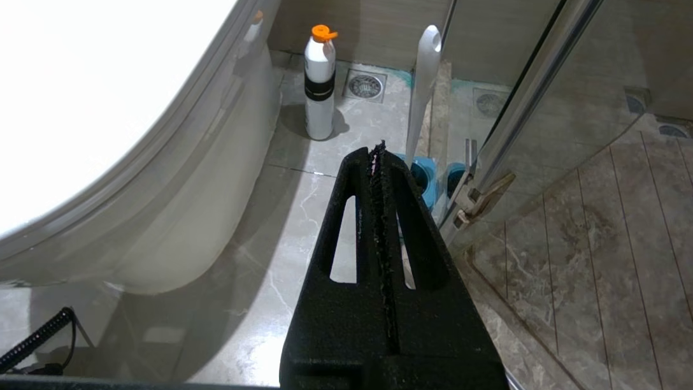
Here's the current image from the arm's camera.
The range from the camera to the brush handle at [424, 79] is 49.7 cm.
The actual distance between the toilet bowl at [190, 226] and the brush handle at [424, 79] is close to 40.9 cm.
Seen from the camera, the toilet bowl at [190, 226] lies at a depth of 62.6 cm.
By my estimate, the surface at [223, 185] is 68.1 cm from the camera.
Looking through the camera, the orange cap at [320, 34] is about 68.2 cm away.
The orange cap at [320, 34] lies at a distance from the surface at [550, 100] of about 44.8 cm.
From the viewpoint of this photo, the surface at [550, 100] is 33.8 cm away.
